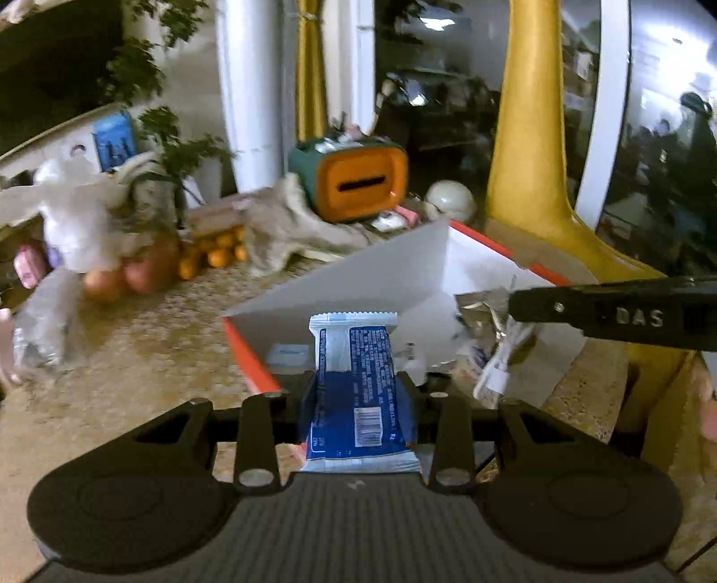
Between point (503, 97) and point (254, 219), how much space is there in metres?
0.532

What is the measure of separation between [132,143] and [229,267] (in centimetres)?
148.5

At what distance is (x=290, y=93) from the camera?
1.352 metres

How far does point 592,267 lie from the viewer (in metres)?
0.550

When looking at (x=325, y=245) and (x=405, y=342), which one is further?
(x=325, y=245)

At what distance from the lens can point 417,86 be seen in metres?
2.321

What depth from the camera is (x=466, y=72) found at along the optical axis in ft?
7.765

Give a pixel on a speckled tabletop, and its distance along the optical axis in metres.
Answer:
(148, 323), 0.408 metres

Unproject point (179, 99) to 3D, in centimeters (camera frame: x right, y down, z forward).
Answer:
(-89.1, -100.8, 131.3)

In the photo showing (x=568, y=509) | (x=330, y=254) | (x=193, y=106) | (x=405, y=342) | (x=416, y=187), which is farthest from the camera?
(x=416, y=187)

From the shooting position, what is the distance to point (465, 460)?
0.064 meters

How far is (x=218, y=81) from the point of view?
1.396 meters

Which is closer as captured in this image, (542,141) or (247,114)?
(542,141)

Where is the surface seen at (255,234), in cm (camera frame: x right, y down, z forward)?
(-16.3, -10.3, 52.4)

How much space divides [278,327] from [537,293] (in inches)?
8.66

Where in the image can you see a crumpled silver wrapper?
(482, 305)

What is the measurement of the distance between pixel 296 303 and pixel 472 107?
10.516 feet

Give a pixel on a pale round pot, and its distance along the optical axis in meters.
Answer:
(451,200), 0.542 meters

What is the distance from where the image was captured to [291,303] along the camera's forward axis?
293 mm

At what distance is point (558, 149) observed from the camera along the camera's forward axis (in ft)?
1.745
